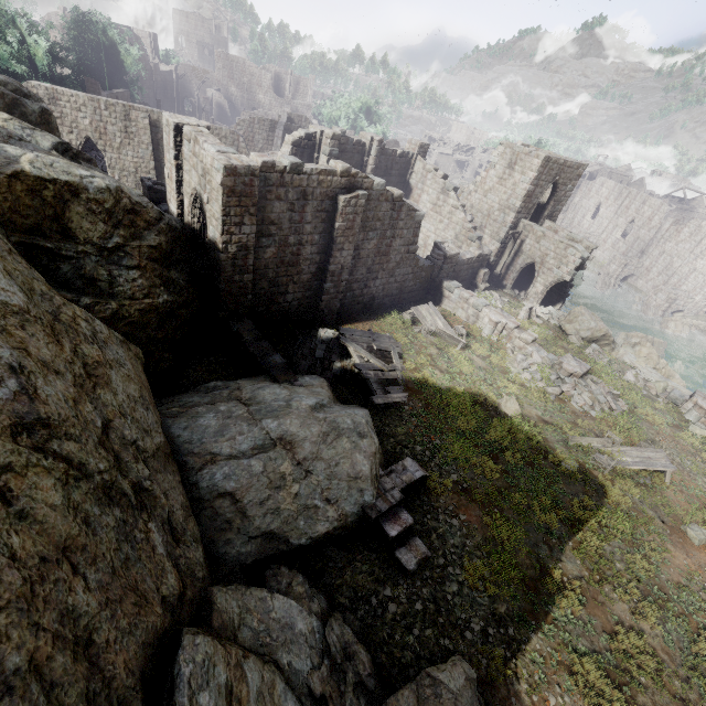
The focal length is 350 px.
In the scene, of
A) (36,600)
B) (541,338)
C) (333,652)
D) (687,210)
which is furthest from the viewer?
(687,210)

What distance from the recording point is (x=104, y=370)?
734cm

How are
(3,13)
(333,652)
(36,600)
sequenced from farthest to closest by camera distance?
(3,13) → (333,652) → (36,600)

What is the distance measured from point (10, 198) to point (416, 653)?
539 inches

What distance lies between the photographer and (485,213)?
29922 millimetres

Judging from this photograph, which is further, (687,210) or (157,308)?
(687,210)

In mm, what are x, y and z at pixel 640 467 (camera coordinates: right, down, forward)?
(11130, 4422, 13672)

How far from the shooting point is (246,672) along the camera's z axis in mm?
5379

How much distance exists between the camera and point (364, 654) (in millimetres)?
7043

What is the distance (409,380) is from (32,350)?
13108mm

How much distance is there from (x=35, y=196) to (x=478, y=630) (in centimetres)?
1470

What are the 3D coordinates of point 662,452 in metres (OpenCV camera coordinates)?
(12.61, 4.07, 14.39)

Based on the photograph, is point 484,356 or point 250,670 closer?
point 250,670

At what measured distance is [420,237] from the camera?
97.1 feet

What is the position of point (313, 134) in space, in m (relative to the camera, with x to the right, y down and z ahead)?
(-2.48, -13.84, 22.31)

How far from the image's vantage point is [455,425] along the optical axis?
557 inches

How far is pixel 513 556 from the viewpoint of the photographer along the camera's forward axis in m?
10.2

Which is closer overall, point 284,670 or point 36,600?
point 36,600

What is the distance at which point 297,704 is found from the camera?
5.71 meters

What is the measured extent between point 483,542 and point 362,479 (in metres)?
4.13

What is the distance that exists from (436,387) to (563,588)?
27.2 feet

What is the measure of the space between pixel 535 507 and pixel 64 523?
40.2 feet

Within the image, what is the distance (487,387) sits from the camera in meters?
16.7
